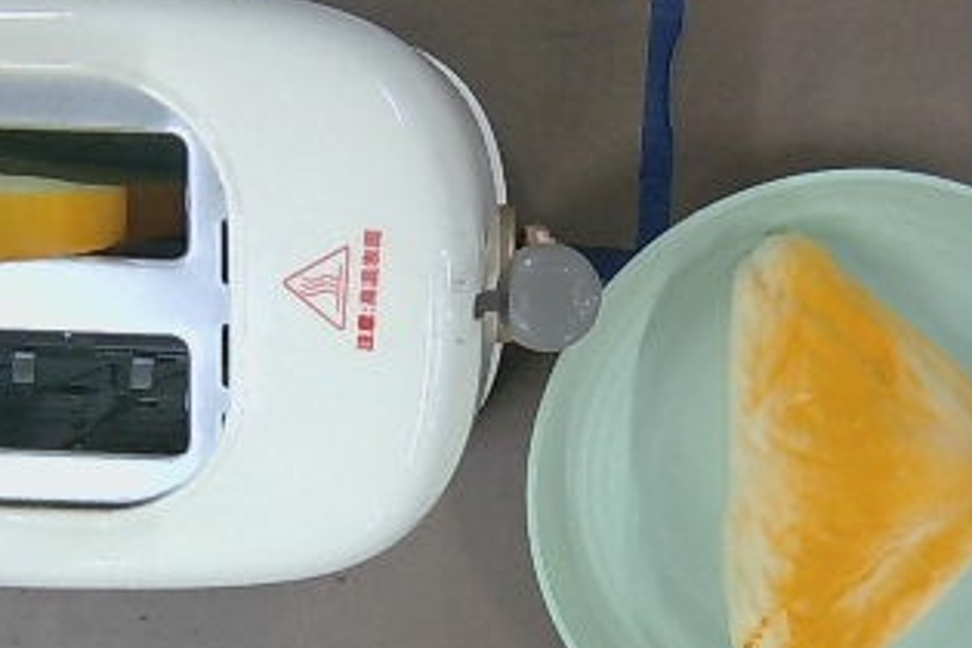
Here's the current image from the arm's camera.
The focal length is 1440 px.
Input: Set the gripper width for the knob at (553, 282): how wide is it?
Output: approximately 0.9 in
